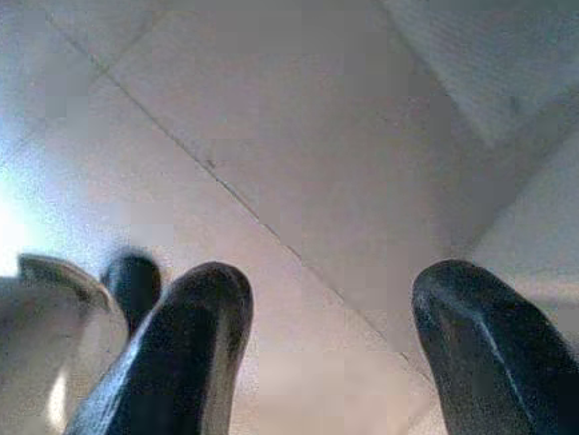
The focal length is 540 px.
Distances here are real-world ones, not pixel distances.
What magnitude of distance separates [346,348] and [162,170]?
31.7 cm

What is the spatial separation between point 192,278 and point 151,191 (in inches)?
22.89

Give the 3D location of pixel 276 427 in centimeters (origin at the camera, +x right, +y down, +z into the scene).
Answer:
(-1.6, 26.2, 66.2)

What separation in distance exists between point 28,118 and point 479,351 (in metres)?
0.668

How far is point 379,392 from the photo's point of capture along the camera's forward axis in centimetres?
68.2

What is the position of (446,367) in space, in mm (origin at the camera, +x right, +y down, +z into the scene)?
(27, 26, 91)

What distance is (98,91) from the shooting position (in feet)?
2.127

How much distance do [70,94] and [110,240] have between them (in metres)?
0.178

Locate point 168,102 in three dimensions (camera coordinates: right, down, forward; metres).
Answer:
(-0.144, -0.138, 0.657)

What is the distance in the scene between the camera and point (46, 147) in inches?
25.13

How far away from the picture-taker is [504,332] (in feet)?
0.224

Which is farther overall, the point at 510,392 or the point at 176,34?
the point at 176,34

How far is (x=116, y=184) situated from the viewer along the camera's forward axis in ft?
2.116

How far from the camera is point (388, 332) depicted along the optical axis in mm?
687

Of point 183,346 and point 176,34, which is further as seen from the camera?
point 176,34

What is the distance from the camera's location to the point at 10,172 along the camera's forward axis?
63.3 cm

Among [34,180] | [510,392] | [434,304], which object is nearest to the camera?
[510,392]

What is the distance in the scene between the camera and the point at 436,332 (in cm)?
9.3

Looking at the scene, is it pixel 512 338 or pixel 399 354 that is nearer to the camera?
pixel 512 338

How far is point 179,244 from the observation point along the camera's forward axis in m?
0.650

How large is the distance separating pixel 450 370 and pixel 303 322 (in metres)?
0.595

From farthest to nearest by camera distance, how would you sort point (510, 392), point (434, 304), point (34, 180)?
point (34, 180), point (434, 304), point (510, 392)

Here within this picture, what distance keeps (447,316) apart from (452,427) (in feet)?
0.069
